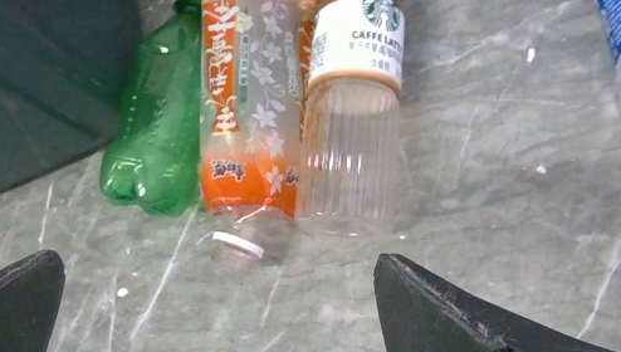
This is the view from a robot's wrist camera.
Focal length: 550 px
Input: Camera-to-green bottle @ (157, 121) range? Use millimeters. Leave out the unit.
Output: 327
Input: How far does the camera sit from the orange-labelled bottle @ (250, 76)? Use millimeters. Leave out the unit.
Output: 310
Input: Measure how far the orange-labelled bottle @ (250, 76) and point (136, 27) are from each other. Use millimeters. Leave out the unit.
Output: 151
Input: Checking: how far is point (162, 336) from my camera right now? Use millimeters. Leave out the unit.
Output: 338
